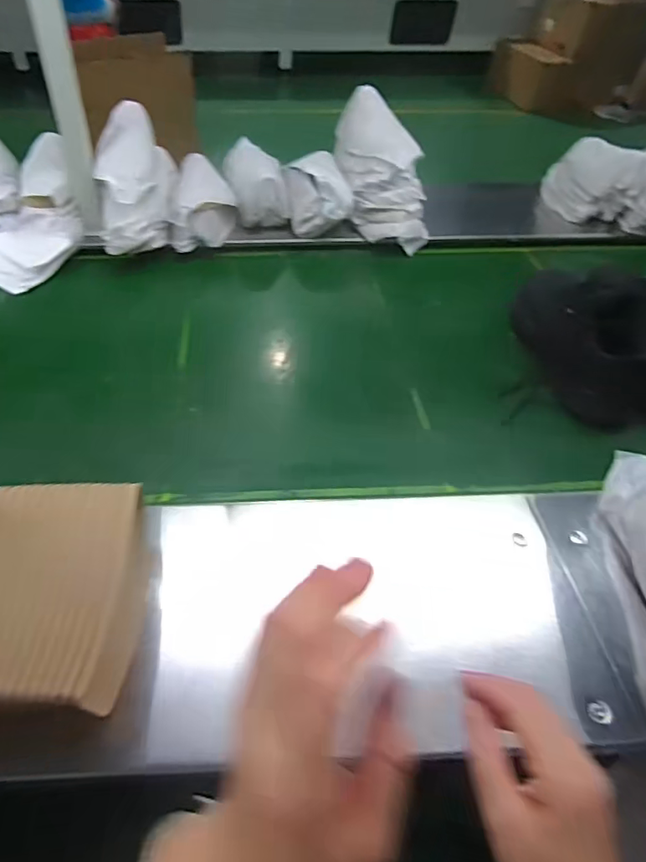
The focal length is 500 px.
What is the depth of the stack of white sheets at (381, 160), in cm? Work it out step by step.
Opposite edges: (363, 85), (408, 255)
Actual span: about 33.5 cm
Apparent span = sqrt((408 - 363)^2 + (255 - 85)^2) = 176 px
Depth = focal length * actual span / apparent span = 500 * 33.5 / 176 = 95.2 cm
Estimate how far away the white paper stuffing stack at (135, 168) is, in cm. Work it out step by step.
Opposite edges: (133, 101), (133, 255)
Actual span: about 28.5 cm
Apparent span = 255 - 101 = 154 px
Depth = focal length * actual span / apparent span = 500 * 28.5 / 154 = 92.5 cm
